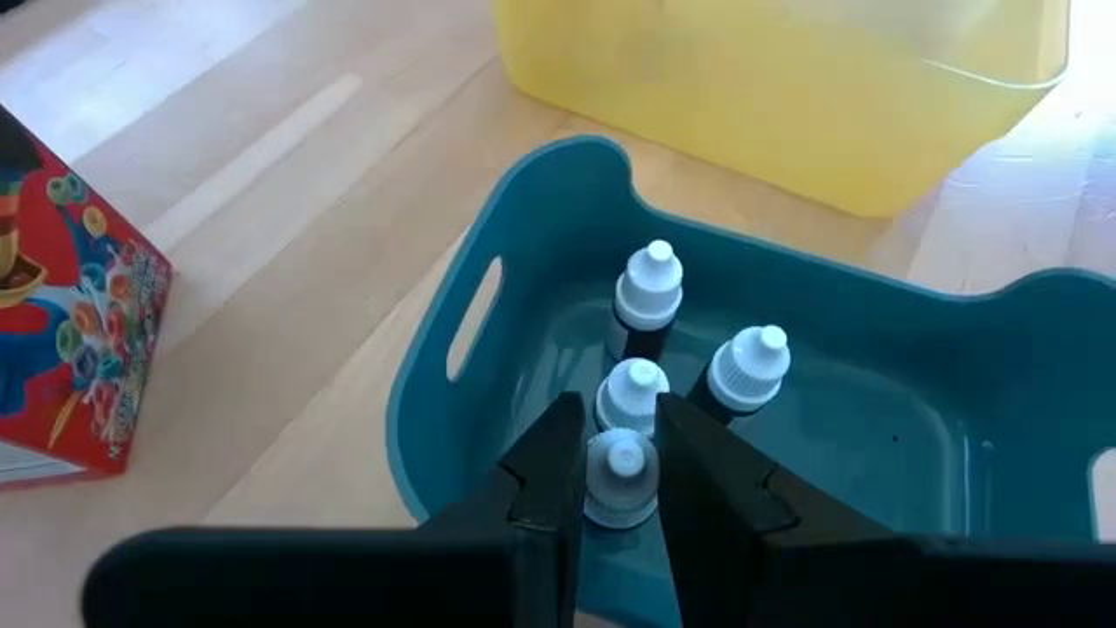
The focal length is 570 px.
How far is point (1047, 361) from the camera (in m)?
0.139
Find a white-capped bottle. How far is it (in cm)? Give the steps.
Position in the image: (649, 285)
Endpoints: (614, 295), (679, 306)
Size in the image = √((679 - 614)² + (306 - 295)²) = 66 px
Actual size ≈ 1.7 cm
Distance from the camera = focal length · actual size / size in the image = 570 · 1.7 / 66 = 14.7 cm
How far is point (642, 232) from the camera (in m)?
0.163
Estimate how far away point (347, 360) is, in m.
0.176
